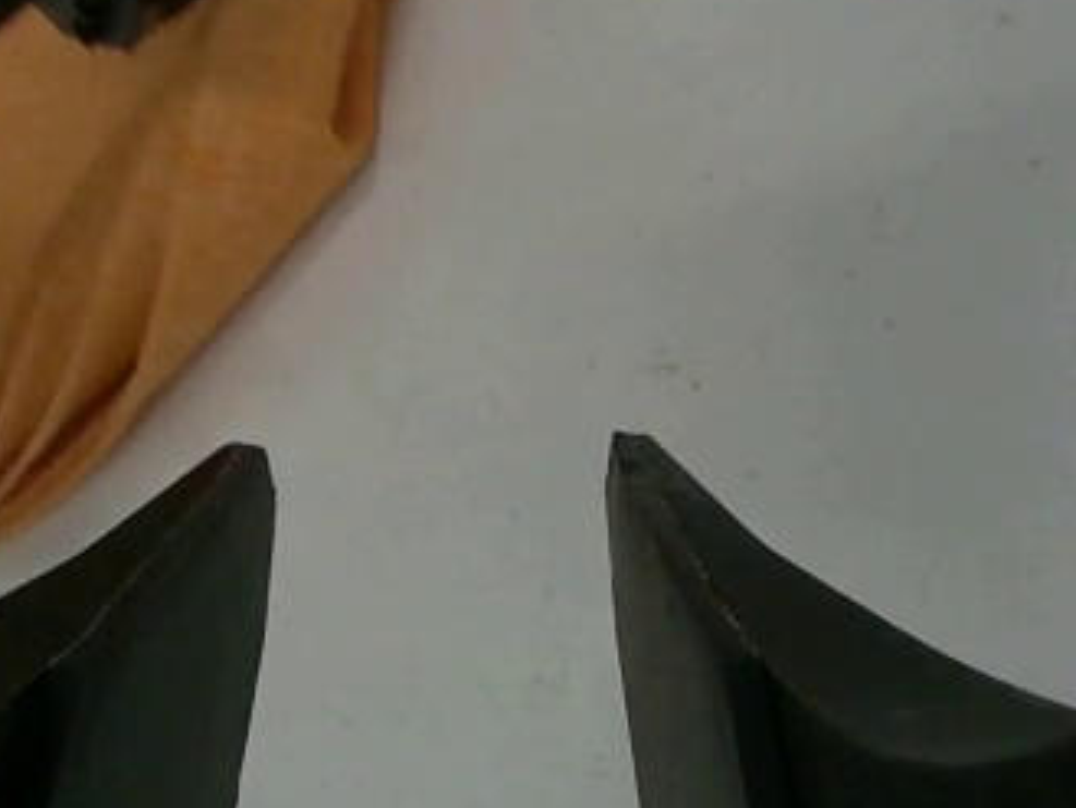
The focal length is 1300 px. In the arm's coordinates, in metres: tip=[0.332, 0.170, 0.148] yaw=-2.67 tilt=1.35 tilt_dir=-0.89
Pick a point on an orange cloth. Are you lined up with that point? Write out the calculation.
Orange cloth: pixel (119, 191)
Where the gripper would land if it went straight down: (926, 594)
Offset right in the image ≈ -0.243 m
Offset up in the image ≈ 0.158 m
Image right, in the arm's axes = (cos(yaw), sin(yaw)) = (cos(-2.67), sin(-2.67)) = (-0.891, -0.454)
Image up, in the arm's axes = (-sin(yaw), cos(yaw)) = (0.454, -0.891)
Move = offset right × image right + offset up × image up = -0.243 × (-0.891, -0.454) + 0.158 × (0.454, -0.891) = (0.288, -0.030) m
Target = tip + move = (0.332, 0.170) + (0.288, -0.030) = (0.620, 0.140) m
Length of the move = √(0.288² + (-0.030)²) = 0.290 m
Lined up (within 0.02 m)? 0.290 ≥ 0.02, so no
